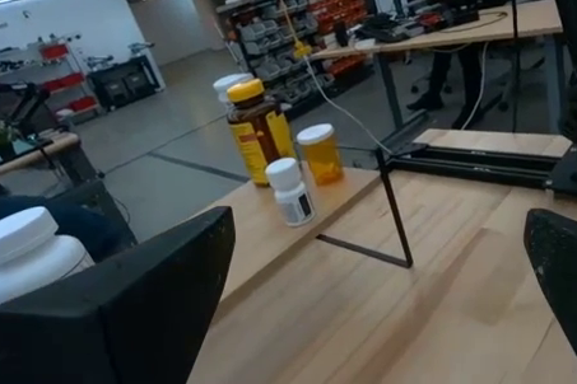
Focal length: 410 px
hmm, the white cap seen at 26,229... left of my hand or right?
Left, as far as I can tell.

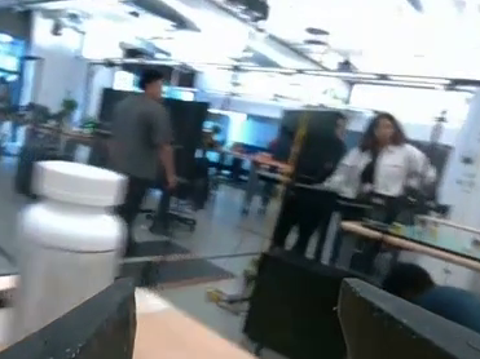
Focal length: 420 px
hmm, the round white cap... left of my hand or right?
Left, as far as I can tell.

